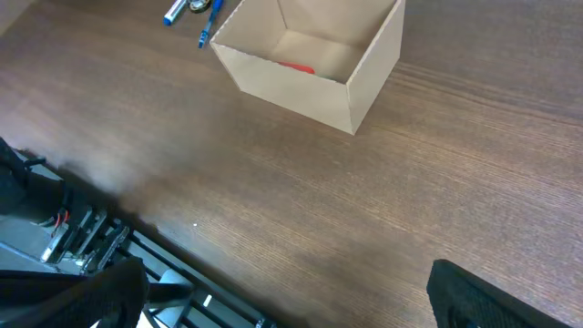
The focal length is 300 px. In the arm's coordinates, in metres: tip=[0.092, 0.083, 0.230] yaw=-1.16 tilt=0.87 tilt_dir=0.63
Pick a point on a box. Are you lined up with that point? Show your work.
Box: at (332, 35)
Where the gripper would land if it went straight down: (346, 286)
Error right in the picture ≈ 0.003 m
Error up in the picture ≈ 0.342 m
Picture right, in the arm's axes = (cos(yaw), sin(yaw)) = (cos(-1.16), sin(-1.16)) = (0.399, -0.917)
Picture up, in the arm's axes = (-sin(yaw), cos(yaw)) = (0.917, 0.399)
Move = error right * picture right + error up * picture up = 0.003 * (0.399, -0.917) + 0.342 * (0.917, 0.399) = (0.315, 0.134) m
Goal = tip + move = (0.092, 0.083) + (0.315, 0.134) = (0.407, 0.217) m
Length of the move = sqrt(0.315^2 + 0.134^2) = 0.342 m
Lined up (within 0.02 m)? 0.342 >= 0.02, so no
